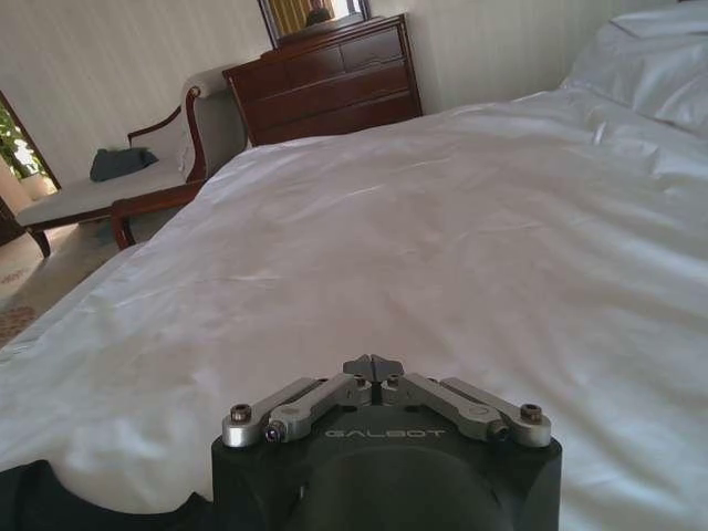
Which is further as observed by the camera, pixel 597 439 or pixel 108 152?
pixel 108 152

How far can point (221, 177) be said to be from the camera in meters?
1.233

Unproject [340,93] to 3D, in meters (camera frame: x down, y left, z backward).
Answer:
(-1.079, 0.054, -2.656)

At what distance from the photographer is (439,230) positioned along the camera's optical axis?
60.7 cm

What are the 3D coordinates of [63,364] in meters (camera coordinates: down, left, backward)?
(0.128, 0.384, -0.581)

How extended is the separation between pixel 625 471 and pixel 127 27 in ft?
12.409

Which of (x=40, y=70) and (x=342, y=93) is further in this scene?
(x=40, y=70)

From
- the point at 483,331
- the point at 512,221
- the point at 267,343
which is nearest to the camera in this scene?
the point at 483,331

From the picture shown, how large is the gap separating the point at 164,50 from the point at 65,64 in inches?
32.66

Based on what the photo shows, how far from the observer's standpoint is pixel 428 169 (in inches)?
32.74

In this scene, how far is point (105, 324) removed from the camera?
66.1cm

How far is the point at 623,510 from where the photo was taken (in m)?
0.264

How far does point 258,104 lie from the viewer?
2.766 metres

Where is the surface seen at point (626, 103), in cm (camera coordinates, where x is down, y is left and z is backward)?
(-33.3, -55.5, -86.2)

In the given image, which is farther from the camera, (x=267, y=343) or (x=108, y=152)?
(x=108, y=152)

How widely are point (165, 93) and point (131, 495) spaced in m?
3.497

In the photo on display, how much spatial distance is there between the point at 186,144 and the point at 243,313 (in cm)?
254.3

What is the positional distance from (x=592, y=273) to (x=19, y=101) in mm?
4411

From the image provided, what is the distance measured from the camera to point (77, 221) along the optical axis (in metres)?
3.168

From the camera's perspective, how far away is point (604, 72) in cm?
97.2

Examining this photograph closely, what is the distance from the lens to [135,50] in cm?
314.1

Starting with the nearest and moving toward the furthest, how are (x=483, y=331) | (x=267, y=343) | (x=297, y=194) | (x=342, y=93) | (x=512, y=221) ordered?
(x=483, y=331)
(x=267, y=343)
(x=512, y=221)
(x=297, y=194)
(x=342, y=93)

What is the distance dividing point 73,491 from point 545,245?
21.08 inches
